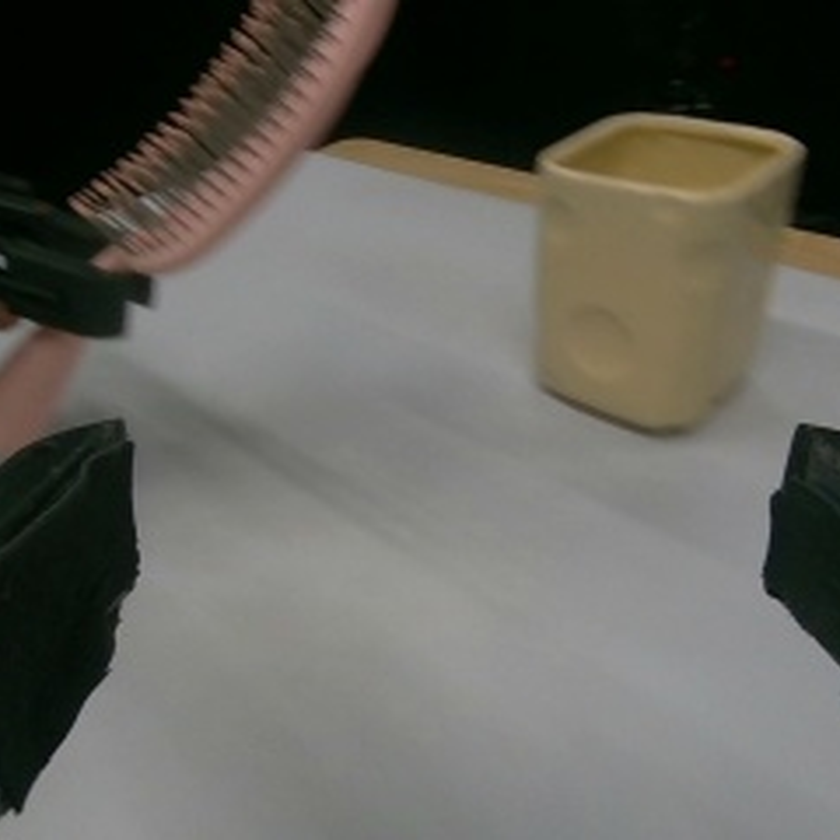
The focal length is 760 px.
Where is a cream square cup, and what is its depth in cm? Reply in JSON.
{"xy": [656, 264], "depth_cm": 28.0}
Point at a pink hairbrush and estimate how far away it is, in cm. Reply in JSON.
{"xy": [218, 110], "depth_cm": 23.7}
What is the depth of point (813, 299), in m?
0.405
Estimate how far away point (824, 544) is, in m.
0.083
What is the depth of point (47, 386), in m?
0.266
